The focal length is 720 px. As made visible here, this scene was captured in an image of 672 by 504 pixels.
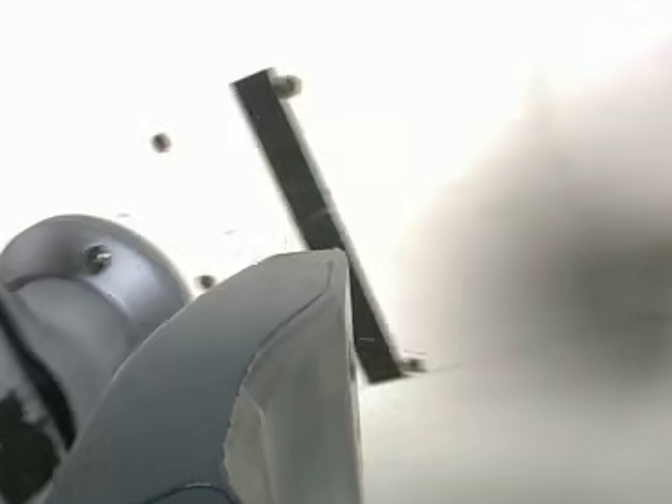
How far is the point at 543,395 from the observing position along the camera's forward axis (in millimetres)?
319

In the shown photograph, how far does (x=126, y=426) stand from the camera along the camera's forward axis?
0.081 meters

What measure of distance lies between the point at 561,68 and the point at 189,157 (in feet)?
0.507

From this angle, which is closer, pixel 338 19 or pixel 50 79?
pixel 338 19

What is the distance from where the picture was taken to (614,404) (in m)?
0.313

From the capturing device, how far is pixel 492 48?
269 millimetres

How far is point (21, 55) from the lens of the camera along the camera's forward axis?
0.311 metres

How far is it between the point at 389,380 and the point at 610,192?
12.9 cm

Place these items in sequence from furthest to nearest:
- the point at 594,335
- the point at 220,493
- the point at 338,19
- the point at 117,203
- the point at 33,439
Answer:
the point at 117,203
the point at 594,335
the point at 338,19
the point at 33,439
the point at 220,493

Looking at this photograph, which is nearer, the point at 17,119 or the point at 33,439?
the point at 33,439

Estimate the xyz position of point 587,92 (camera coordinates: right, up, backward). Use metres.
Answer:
(0.092, 0.058, -0.267)

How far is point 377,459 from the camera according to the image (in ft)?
1.162

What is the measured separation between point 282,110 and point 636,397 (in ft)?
0.646

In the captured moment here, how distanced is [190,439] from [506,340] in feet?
0.829

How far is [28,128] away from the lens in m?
0.324

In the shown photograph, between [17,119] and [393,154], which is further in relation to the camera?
[17,119]

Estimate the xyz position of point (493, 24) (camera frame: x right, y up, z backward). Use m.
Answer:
(0.057, 0.081, -0.266)

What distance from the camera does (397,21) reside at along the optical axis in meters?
0.272

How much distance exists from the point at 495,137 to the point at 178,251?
0.150 m

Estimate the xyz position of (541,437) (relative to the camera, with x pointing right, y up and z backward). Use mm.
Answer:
(97, -87, -328)

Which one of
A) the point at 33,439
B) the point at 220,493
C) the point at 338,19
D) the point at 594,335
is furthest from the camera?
the point at 594,335

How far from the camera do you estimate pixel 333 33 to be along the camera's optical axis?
0.916ft

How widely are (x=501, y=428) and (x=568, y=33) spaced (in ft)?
0.574
